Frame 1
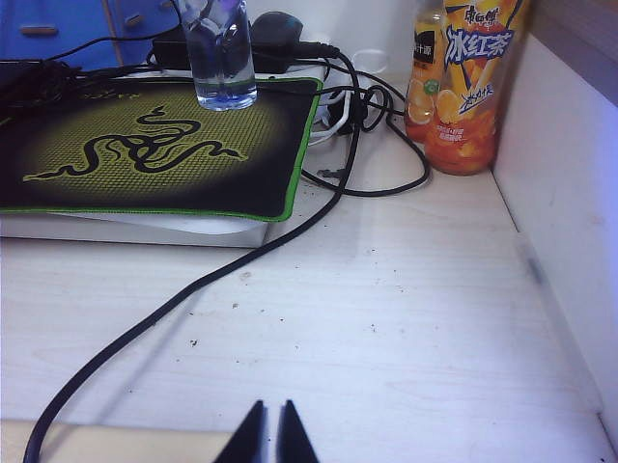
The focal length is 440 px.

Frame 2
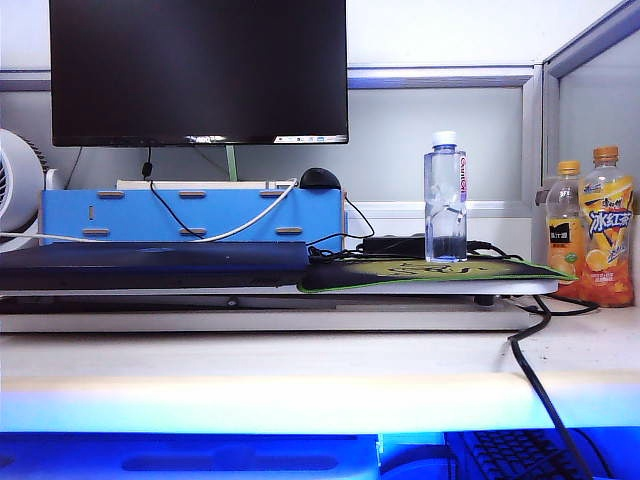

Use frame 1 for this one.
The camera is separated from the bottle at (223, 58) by 38.1 cm.
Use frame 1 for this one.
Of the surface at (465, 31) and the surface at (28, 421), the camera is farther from the surface at (465, 31).
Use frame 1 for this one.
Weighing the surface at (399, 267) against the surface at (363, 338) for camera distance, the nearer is the surface at (363, 338).
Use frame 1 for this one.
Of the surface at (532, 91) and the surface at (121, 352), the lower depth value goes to the surface at (121, 352).
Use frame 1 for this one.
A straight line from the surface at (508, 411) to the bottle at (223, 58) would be 33.9 cm long.
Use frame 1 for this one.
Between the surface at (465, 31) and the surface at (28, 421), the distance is 40.3 cm.
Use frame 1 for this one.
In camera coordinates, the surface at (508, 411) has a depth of 23.9 cm.
